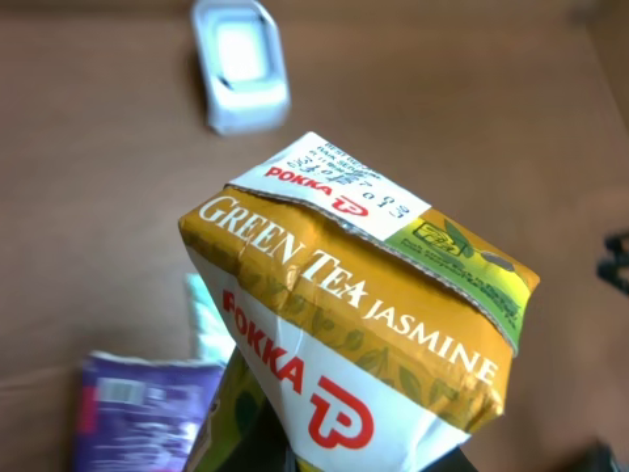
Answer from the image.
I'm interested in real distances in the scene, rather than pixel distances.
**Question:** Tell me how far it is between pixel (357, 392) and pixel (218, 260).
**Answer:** Approximately 3.4 centimetres.

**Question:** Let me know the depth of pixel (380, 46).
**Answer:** Approximately 66.1 centimetres.

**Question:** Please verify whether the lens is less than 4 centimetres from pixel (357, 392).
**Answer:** No.

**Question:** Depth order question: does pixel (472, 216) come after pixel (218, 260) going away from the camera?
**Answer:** Yes.

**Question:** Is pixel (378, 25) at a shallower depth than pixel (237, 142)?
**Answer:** No.

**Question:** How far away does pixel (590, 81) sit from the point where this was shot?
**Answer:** Approximately 85.6 centimetres.

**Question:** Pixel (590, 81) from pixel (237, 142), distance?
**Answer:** Approximately 77.1 centimetres.

